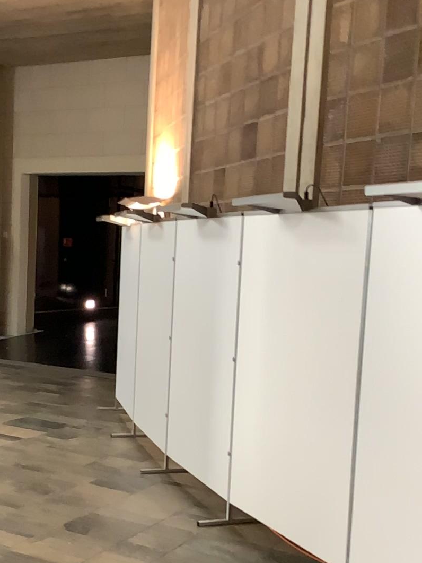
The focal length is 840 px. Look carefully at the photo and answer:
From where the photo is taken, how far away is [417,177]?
4212 millimetres

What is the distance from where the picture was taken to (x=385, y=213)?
13.2 feet

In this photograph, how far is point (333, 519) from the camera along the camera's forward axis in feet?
14.1

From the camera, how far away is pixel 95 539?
473cm

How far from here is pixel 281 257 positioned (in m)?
4.80

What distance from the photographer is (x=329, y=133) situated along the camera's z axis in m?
4.87

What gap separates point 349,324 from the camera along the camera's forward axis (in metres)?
4.19

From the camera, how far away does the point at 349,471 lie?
13.7 ft

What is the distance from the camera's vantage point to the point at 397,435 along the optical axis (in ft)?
12.8
